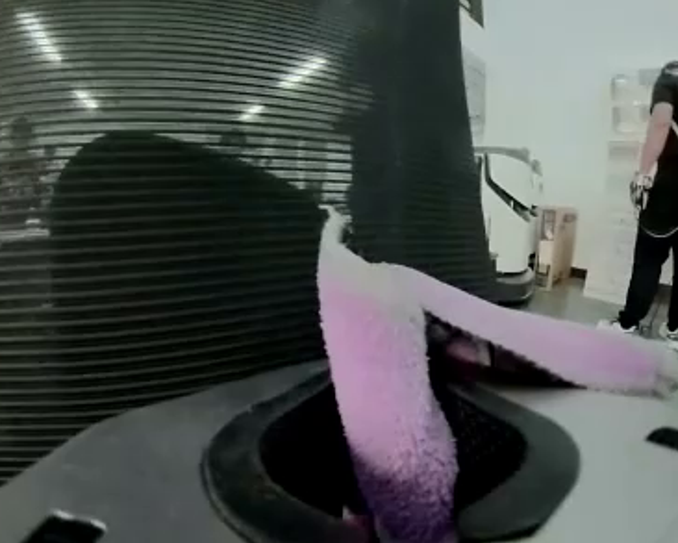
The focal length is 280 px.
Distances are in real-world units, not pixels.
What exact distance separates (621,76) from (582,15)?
0.75 metres

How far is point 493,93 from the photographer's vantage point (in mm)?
2090

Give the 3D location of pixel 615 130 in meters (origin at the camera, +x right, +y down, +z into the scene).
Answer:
(1.989, -0.956, 1.247)

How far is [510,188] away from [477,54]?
1707 mm

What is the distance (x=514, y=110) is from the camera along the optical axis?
6.438 ft

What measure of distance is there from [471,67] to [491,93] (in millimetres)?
335

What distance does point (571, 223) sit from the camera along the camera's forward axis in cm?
166.8

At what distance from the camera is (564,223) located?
158.9cm

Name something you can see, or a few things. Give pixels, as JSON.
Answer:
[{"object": "cloth", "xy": [399, 408]}]

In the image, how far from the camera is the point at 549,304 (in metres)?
1.39

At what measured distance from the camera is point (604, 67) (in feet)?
3.91

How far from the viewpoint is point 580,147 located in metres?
1.55

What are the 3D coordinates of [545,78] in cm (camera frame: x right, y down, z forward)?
(176.0, -163.3, 163.1)

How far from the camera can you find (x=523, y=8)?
1.56m

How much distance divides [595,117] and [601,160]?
1.160 feet
